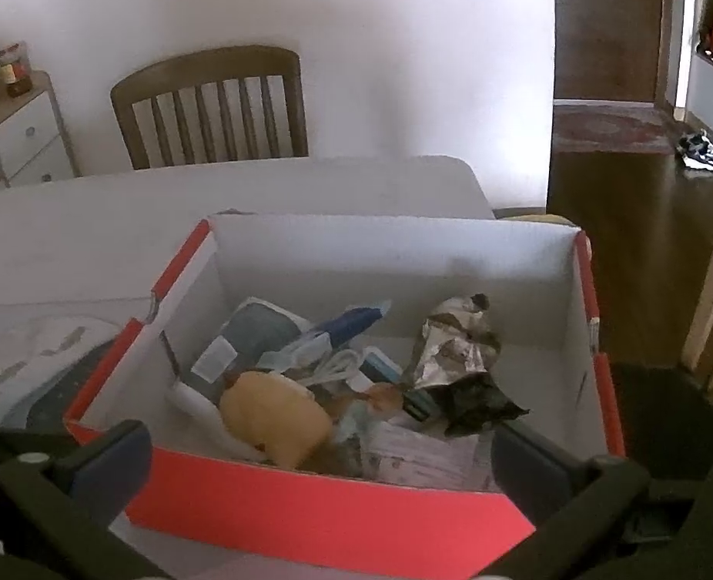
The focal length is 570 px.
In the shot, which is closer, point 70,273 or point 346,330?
point 346,330

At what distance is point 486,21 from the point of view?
47.55 inches

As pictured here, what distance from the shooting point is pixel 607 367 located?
0.886 ft

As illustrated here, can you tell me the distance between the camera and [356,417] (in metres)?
0.35

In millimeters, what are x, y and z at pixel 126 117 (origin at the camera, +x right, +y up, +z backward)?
(-537, 409, -1229)

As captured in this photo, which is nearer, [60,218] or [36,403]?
[36,403]

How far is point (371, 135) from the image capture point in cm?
140.8

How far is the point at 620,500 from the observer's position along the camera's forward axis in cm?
7.6

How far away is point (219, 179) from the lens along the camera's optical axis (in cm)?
72.2

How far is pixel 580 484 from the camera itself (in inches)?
3.59

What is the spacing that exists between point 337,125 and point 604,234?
1.09 metres

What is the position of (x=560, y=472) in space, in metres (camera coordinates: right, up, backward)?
(0.038, -0.033, -0.096)

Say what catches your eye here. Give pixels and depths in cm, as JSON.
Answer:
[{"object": "black wrapper", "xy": [480, 400], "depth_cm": 35.7}, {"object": "blue-and-white packet", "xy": [337, 330], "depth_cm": 38.0}, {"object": "yellow plush toy", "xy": [276, 419], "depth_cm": 31.7}, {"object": "red cardboard box", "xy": [329, 511], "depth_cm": 25.5}, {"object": "crumpled foil bag", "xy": [453, 346], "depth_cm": 36.7}]

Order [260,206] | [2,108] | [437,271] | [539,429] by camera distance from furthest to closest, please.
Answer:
[2,108], [260,206], [437,271], [539,429]

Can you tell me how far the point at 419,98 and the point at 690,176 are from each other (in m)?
1.61

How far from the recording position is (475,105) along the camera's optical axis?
1.34 m

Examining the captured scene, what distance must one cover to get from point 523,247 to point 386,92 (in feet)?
3.46

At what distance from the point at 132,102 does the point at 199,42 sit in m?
0.22
